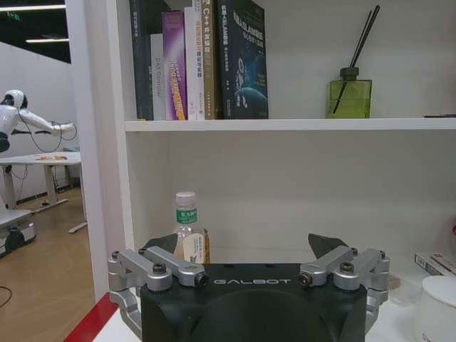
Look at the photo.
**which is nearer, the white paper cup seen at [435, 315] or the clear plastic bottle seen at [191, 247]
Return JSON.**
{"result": "white paper cup"}

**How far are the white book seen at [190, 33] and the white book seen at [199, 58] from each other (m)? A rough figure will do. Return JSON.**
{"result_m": 0.05}

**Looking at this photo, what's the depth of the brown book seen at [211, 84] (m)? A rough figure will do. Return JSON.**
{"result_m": 0.51}

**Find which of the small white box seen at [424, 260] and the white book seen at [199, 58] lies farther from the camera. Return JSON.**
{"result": "small white box"}

